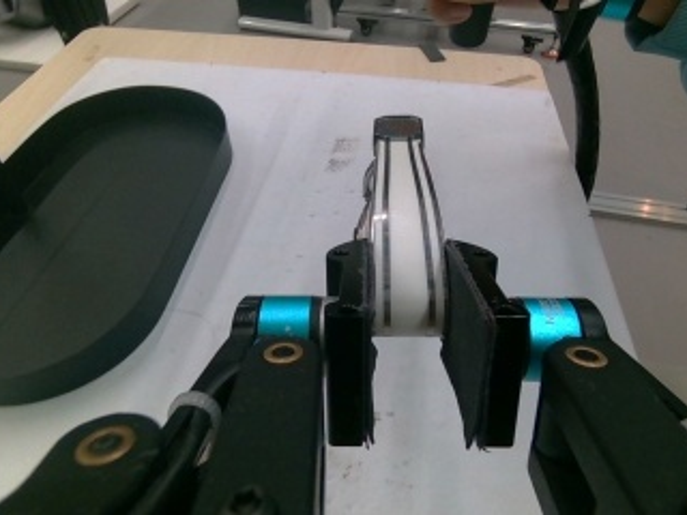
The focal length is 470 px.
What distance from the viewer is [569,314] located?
7.5 cm

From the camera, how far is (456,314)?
0.288 ft

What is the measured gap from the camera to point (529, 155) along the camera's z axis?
16.55 inches

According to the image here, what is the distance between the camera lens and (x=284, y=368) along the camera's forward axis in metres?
0.065

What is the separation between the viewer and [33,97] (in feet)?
1.664

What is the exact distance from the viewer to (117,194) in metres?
0.385

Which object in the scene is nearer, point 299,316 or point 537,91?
point 299,316

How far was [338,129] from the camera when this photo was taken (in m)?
0.444

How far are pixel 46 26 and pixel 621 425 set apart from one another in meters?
2.520

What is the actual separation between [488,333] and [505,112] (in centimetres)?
45.0

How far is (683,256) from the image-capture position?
3.789 ft

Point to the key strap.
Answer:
[402, 230]

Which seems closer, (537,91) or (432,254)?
(432,254)

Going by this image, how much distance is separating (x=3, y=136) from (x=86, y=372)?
0.328m

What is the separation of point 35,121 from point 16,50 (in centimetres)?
183.0

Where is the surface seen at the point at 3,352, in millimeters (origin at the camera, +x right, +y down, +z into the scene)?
(-207, 58, 291)

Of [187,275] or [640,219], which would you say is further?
[640,219]

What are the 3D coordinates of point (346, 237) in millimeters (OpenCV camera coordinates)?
(3, -15, 355)
